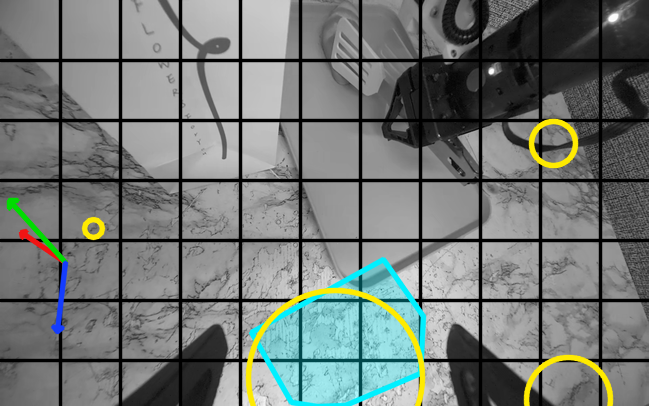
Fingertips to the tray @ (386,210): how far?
Something like 8.7 inches.
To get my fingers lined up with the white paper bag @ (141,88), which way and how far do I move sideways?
4.1 inches left.
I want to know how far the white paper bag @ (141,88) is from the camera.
Approximately 4.9 inches.
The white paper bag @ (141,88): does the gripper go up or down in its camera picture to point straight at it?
Camera frame says up.
